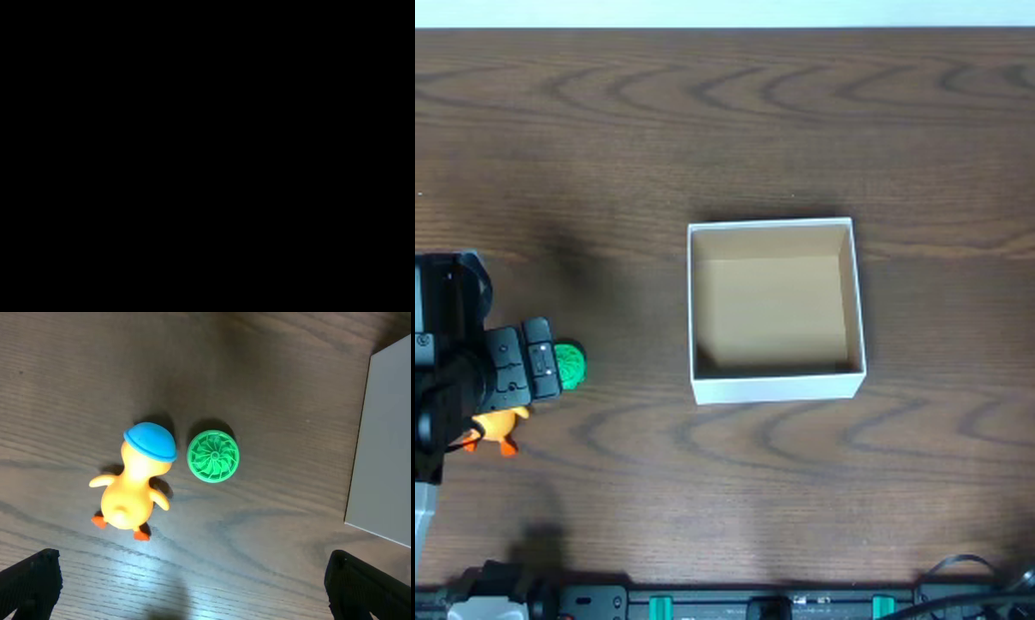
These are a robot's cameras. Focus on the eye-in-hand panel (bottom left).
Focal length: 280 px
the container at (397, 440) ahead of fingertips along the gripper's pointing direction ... 0.16m
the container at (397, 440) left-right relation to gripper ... right
